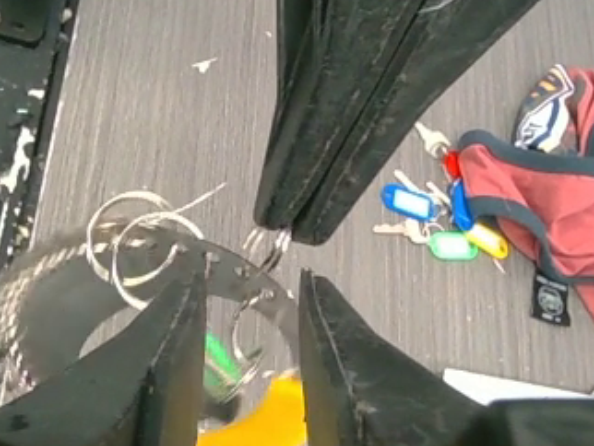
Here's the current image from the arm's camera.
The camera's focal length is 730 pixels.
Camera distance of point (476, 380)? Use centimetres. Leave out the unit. 54.4
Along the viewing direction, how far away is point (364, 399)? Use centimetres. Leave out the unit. 8.3
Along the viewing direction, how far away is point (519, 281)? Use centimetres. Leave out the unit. 62.5
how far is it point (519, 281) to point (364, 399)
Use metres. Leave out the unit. 0.572
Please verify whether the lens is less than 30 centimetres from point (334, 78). yes
